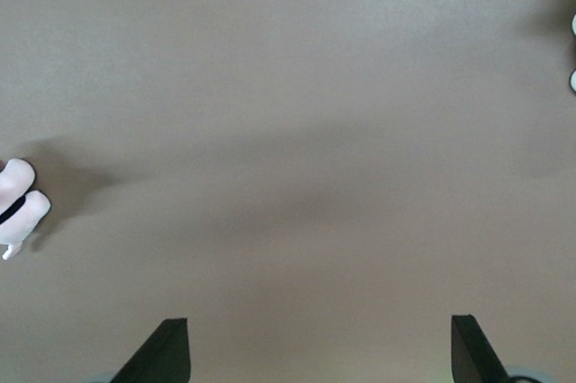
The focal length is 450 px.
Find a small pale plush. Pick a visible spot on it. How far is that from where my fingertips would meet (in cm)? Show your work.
Where the fingertips would meet: pixel (320, 324), depth: about 16.4 cm
Small pale plush: pixel (9, 211), depth: about 60.9 cm
Ahead = object depth - fingertip depth = 60.9 - 16.4 = 44.5 cm
Right of the fingertips: about -45.8 cm
Down from the fingertips: about 0.9 cm
Distance = sqrt(ahead^2 + right^2 + down^2) = sqrt(44.5^2 + (-45.8)^2 + 0.9^2) = 63.9 cm
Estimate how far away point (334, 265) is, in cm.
66.3
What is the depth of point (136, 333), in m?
0.705
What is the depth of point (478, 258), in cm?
65.1
